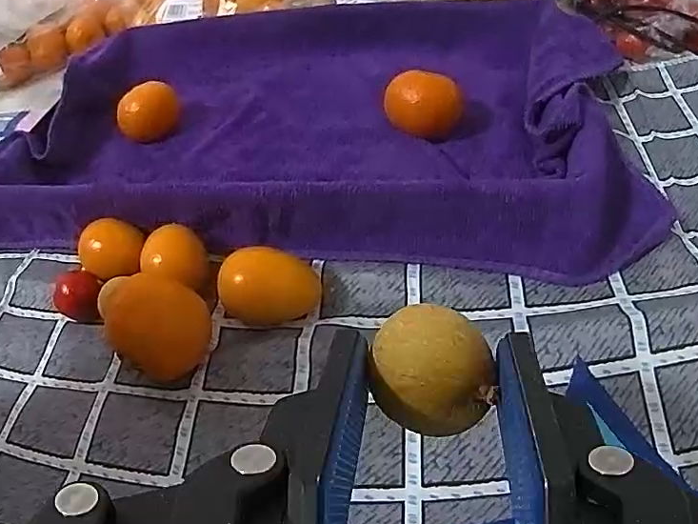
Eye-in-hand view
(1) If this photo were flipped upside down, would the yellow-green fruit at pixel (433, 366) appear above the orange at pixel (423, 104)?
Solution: Yes
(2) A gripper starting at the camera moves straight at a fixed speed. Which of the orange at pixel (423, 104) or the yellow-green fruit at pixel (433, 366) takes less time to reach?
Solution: The yellow-green fruit
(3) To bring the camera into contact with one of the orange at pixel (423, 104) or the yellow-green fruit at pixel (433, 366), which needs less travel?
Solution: The yellow-green fruit
